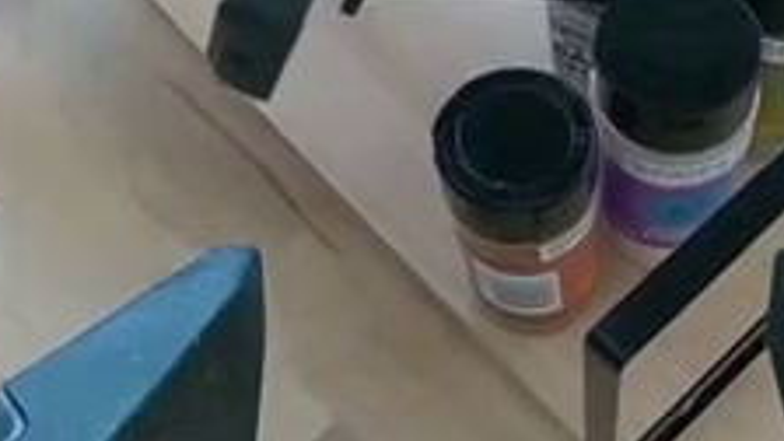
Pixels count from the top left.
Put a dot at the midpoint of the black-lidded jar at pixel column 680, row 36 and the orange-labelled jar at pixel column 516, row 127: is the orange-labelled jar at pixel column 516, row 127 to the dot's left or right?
Left

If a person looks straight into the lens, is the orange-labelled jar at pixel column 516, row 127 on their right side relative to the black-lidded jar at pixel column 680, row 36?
Yes

